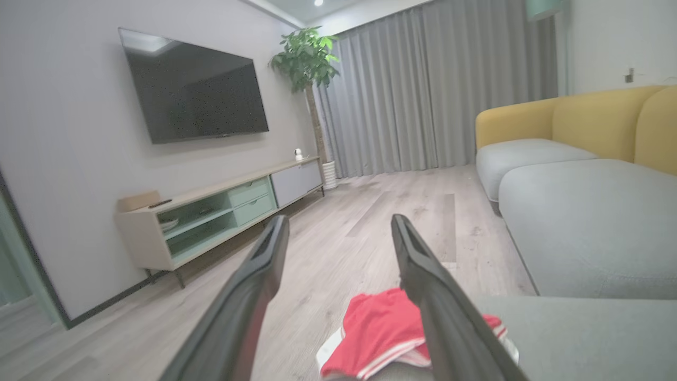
**Question:** checking depth order, the low TV cabinet @ <211, 217> or the garment @ <380, 327> nearer the camera?
**Answer:** garment

**Question:** What's the as-the-crow-flies distance from the low TV cabinet @ <211, 217> to the garment @ <380, 327>? Use feet. No need to be exact. Just the number.
**Answer:** 5

**Question:** Please report the distance between the lens and point <155, 154>. Use feet. No need to be exact. Just the number.
**Answer:** 6

**Question:** Need depth of point <377, 251> from the camera. Use feet. No need to be exact. Just the number.
**Answer:** 5

**Question:** Out of point <426, 215> and point <602, 366>, which one is the farther away?
**Answer:** point <426, 215>

**Question:** Relative to the camera, is point <218, 52> nearer than point <336, 265>?
**Answer:** no

**Question:** Please report the distance between the lens and point <541, 339>. Use feet. No need to be exact. Just the number.
**Answer:** 1

